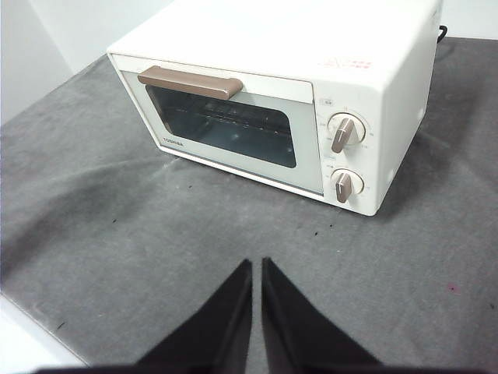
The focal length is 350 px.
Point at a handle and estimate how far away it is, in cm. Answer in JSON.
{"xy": [215, 87], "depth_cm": 36.0}
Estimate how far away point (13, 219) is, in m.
0.57
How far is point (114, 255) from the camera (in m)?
0.48
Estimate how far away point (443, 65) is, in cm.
62.5
